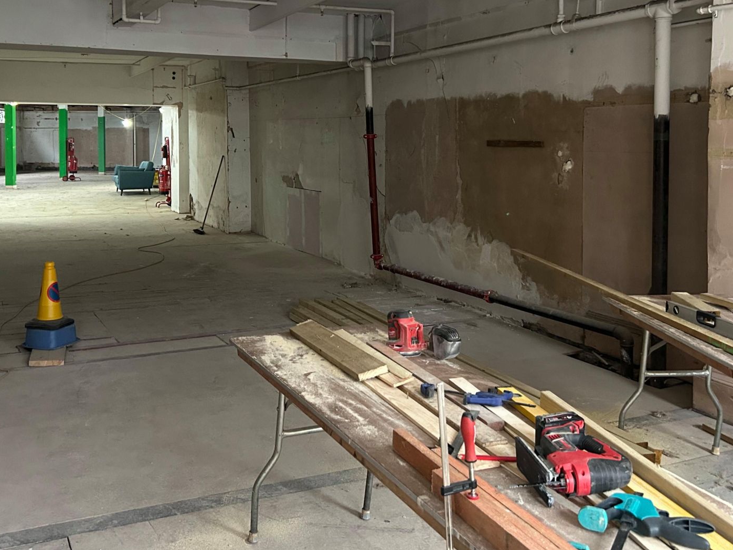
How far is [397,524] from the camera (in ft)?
9.74

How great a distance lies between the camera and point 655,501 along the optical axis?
5.57ft

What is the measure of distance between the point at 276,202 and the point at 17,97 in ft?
19.4

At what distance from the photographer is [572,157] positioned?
5418 mm

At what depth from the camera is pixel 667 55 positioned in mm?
4533

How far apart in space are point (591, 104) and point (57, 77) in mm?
10948

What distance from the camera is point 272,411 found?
4.16 meters

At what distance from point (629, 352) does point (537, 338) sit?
2.86ft

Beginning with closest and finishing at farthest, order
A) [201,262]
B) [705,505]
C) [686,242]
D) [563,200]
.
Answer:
[705,505] < [686,242] < [563,200] < [201,262]

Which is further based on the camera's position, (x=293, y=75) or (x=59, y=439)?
(x=293, y=75)

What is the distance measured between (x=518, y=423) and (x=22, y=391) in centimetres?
327

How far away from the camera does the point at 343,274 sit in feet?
27.0

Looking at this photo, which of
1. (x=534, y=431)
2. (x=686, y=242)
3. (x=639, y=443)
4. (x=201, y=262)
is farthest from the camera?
(x=201, y=262)

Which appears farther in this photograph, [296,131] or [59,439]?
[296,131]

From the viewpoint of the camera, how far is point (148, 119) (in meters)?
26.8

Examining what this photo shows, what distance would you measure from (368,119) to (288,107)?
2.35 meters

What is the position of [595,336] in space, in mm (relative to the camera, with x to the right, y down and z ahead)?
(1513, 408, 5366)

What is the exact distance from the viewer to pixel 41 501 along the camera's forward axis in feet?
10.0

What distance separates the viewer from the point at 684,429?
13.2 ft

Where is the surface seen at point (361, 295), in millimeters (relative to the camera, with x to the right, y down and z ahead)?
(-47, 184, 7256)

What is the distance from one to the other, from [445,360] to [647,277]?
8.60ft

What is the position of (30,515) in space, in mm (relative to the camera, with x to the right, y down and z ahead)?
(-1269, 910, 2932)

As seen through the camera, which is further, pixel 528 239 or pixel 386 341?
pixel 528 239
